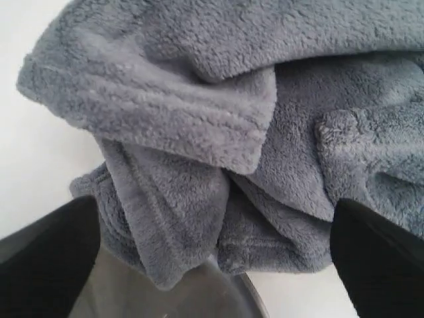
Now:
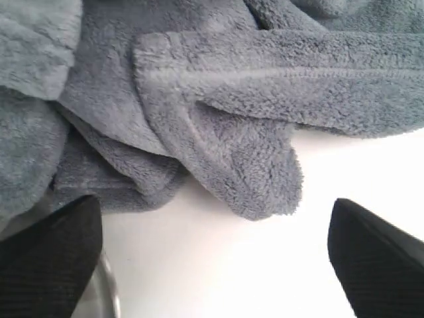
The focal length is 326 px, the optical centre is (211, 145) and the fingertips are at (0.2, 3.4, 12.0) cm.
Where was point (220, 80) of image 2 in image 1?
[408, 152]
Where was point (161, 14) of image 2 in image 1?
[337, 90]
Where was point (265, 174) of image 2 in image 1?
out of view
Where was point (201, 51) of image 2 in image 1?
[389, 125]
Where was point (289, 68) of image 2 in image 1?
out of view
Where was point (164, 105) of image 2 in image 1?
[349, 177]
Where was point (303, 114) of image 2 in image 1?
out of view
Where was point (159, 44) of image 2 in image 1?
[347, 120]
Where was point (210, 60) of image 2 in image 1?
[398, 133]
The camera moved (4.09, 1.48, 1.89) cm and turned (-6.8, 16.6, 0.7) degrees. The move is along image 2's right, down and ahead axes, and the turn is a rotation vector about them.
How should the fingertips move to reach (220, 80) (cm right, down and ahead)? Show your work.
Same point in image 1: (408, 152)
Lens distortion: small
Without the rotation = (408, 152) rotated by (6.8, -16.6, -0.7) degrees = (296, 113)
Shift in x = 296 - 220 = 76 px
Pixels from centre = 296 - 211 = 85 px
Depth = (focal length × move right - pixels from centre × move ahead) / shift = (326 × 4.09 - 85 × 1.89) / 76 = (1333.34 - 160.65) / 76 = 1172.69 / 76 = 15.4 cm
Right of the camera = (x - centre x) × depth / focal length = (220 - 211) × 15.4 / 326 = 0.4 cm
Down from the camera = (y - centre y) × depth / focal length = (80 - 145) × 15.4 / 326 = -3.1 cm
From the fingertips = (right, down, depth) - fingertips = (0.4, -3.1, 15.4) - (0.2, 3.4, 12.0) = (0.2, -6.5, 3.4) cm
If I closed now, would that point be between the fingertips? no
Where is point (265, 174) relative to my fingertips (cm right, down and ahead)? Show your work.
Same point in image 1: out of view, so can't triangulate
Estimated depth ≈ 18.6 cm
Right of the camera = (x - centre x) × depth / focal length = (265 - 211) × 18.6 / 326 = 3.1 cm
Down from the camera = (y - centre y) × depth / focal length = (174 - 145) × 18.6 / 326 = 1.7 cm
From the fingertips = (right, down, depth) - fingertips = (3.1, 1.7, 18.6) - (0.2, 3.4, 12.0) = (2.9, -1.7, 6.6) cm
If I closed now, would that point be between the fingertips? no
